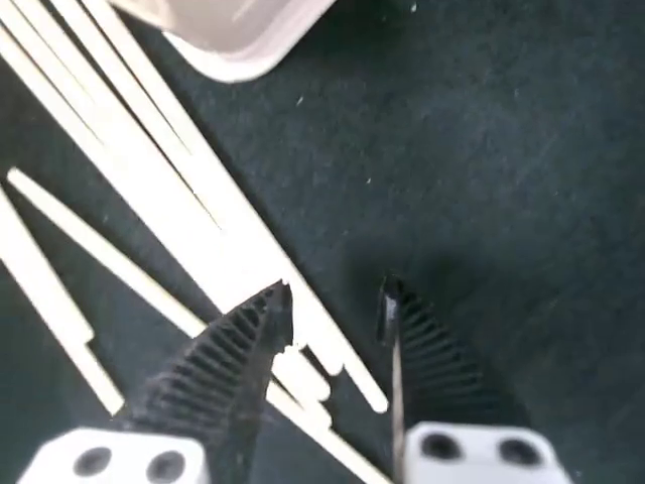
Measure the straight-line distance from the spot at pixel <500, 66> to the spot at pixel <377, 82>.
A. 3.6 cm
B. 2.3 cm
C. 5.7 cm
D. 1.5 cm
A. 3.6 cm
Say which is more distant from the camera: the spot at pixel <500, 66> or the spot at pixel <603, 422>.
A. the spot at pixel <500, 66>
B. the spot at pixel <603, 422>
B. the spot at pixel <603, 422>
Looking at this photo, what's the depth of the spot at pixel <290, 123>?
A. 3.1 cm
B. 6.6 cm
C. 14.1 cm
C. 14.1 cm
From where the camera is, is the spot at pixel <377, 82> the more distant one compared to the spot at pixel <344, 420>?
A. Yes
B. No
B. No
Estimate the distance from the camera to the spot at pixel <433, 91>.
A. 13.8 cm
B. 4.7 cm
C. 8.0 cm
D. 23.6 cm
A. 13.8 cm
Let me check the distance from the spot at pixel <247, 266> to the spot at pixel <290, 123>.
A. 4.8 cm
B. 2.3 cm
A. 4.8 cm
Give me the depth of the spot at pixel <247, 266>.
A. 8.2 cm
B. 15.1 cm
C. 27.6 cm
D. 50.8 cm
B. 15.1 cm
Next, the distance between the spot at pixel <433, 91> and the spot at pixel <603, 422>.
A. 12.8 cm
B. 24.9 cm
A. 12.8 cm
